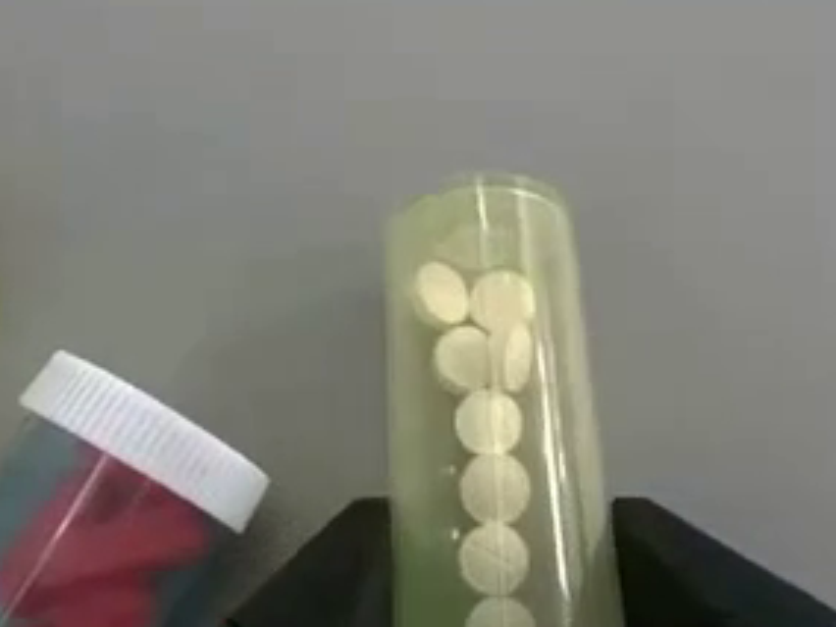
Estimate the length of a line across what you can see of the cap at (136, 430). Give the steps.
Real size ~ 2.4 cm
Opposite edges: (40, 375), (259, 502)
Apparent size = sqrt((259 - 40)**2 + (502 - 375)**2) = 253 px
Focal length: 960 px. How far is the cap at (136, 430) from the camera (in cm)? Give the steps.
Depth = focal length * real size / apparent size = 960 * 2.4 / 253 = 9.1 cm
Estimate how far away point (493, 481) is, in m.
0.092
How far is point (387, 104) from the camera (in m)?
0.131
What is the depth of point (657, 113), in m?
0.130
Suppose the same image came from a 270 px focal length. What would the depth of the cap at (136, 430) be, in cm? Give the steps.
Depth = focal length * real size / apparent size = 270 * 2.4 / 253 = 2.6 cm
